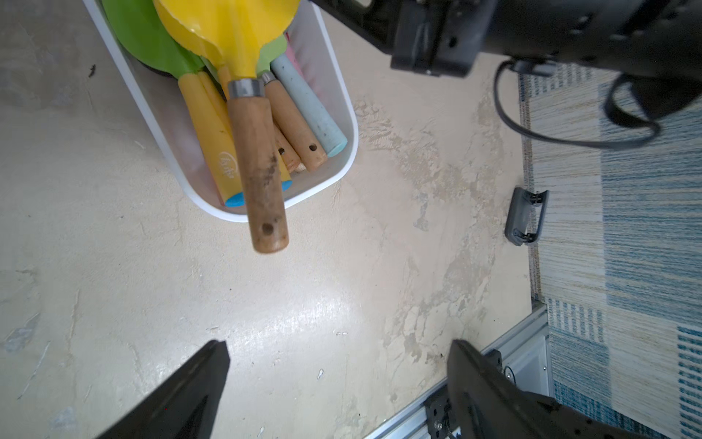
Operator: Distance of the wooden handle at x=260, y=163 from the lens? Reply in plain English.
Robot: The depth at the wooden handle at x=260, y=163 is 0.129 m.
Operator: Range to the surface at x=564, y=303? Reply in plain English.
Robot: Measured from the camera, the surface at x=564, y=303 is 0.544 m away.
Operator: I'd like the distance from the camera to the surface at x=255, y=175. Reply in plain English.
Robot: The surface at x=255, y=175 appears at a camera distance of 0.129 m.
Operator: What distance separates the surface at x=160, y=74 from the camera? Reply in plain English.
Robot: The camera sees the surface at x=160, y=74 at a depth of 0.205 m.
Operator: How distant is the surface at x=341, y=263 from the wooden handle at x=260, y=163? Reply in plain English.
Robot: Going straight from the wooden handle at x=260, y=163 to the surface at x=341, y=263 covers 0.204 m.
